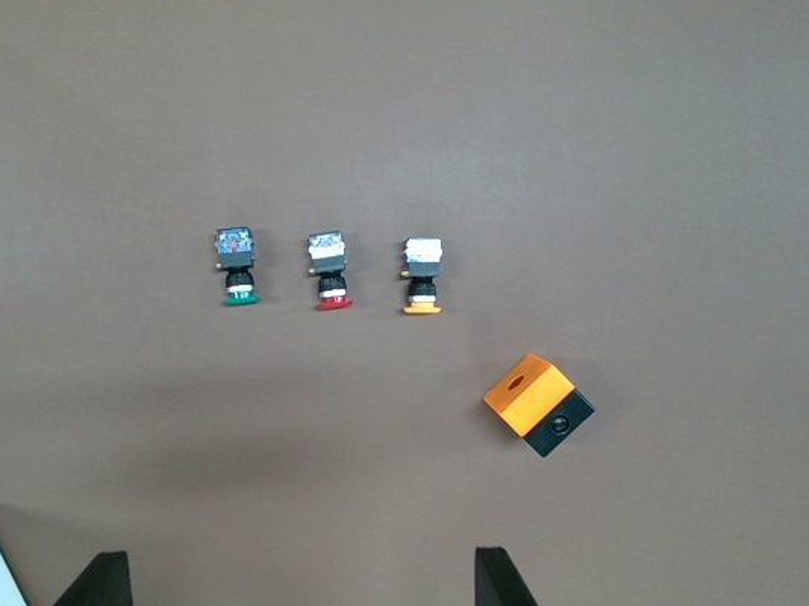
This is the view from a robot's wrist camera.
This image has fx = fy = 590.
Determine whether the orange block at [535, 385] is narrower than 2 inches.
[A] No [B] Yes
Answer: [A] No
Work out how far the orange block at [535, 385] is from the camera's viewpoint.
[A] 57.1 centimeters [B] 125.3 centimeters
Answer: [A] 57.1 centimeters
